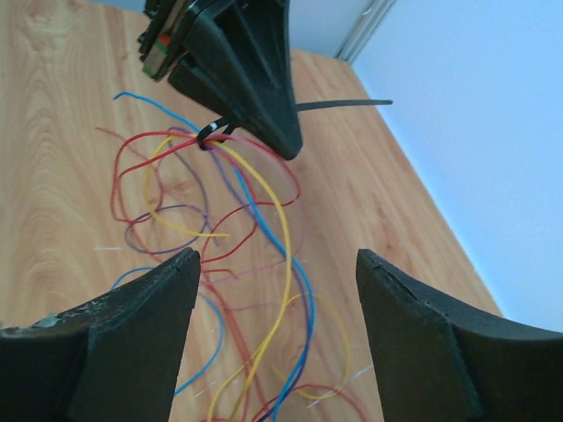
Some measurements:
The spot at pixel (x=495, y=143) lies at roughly 21.1 inches from the camera.
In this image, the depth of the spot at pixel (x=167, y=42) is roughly 6.9 inches.
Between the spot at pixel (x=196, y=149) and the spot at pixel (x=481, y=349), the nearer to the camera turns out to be the spot at pixel (x=481, y=349).
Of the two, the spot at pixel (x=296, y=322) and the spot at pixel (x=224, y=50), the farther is the spot at pixel (x=296, y=322).
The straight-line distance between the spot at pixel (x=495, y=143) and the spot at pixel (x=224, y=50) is 20.2 inches.
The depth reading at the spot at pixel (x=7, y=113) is 13.4 inches.
